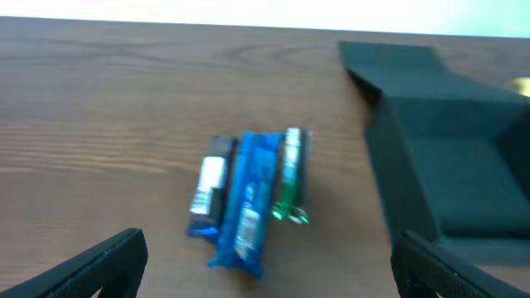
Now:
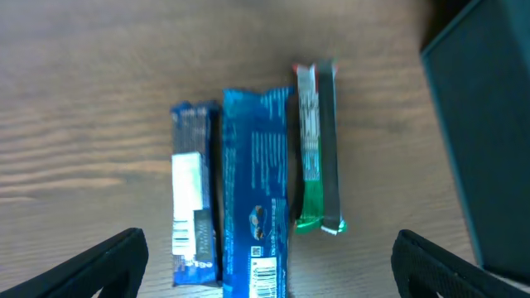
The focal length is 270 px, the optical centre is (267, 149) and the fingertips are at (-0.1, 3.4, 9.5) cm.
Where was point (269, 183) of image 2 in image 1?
[261, 172]
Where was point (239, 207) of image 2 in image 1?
[241, 183]
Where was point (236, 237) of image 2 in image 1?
[236, 197]
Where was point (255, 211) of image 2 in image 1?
[250, 184]
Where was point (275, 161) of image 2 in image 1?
[267, 163]
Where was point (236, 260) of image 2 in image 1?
[233, 210]
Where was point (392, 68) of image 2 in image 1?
[346, 139]
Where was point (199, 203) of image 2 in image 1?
[216, 183]
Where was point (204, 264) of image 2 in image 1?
[211, 219]
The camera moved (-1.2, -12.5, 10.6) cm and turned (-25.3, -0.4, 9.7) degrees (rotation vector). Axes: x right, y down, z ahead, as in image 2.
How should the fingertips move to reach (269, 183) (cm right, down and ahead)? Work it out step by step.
Same point in image 1: (261, 172)
Lens distortion: small
Corrected for the turn = (261, 172) rotated by (25.3, 0.4, -9.7) degrees = (256, 50)
Disparity in y = 50 - 183 = -133 px
Pixels from centre = 50 - 149 = -99 px
Depth = (focal length × move down - pixels from centre × move ahead) / disparity = (270 × (-12.5) - (-99) × 10.6) / (-133) = (-3375 - (-1049.4)) / (-133) = -2325.6 / (-133) = 17.5 cm
Right of the camera = (x - centre x) × depth / focal length = (269 - 267) × 17.5 / 270 = 0.1 cm
Down from the camera = (y - centre y) × depth / focal length = (183 - 149) × 17.5 / 270 = 2.2 cm
Offset = (right, down, depth) - fingertips = (0.1, 2.2, 17.5) - (-0.1, 3.4, 9.5) = (0.2, -1.2, 8.0) cm
If I closed now, would that point be between the fingertips? no
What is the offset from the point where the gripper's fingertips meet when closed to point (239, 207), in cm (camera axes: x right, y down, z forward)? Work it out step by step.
Same point in image 1: (241, 183)
Lens distortion: small
Corrected for the turn = (241, 183) rotated by (25.3, 0.4, -9.7) degrees = (238, 65)
Disparity in y = 65 - 207 = -142 px
Pixels from centre = 65 - 149 = -84 px
Depth = (focal length × move down - pixels from centre × move ahead) / disparity = (270 × (-12.5) - (-84) × 10.6) / (-142) = (-3375 - (-890.4)) / (-142) = -2484.6 / (-142) = 17.5 cm
Right of the camera = (x - centre x) × depth / focal length = (239 - 267) × 17.5 / 270 = -1.8 cm
Down from the camera = (y - centre y) × depth / focal length = (207 - 149) × 17.5 / 270 = 3.8 cm
Offset = (right, down, depth) - fingertips = (-1.8, 3.8, 17.5) - (-0.1, 3.4, 9.5) = (-1.7, 0.4, 8.0) cm
If I closed now, would that point be between the fingertips? no
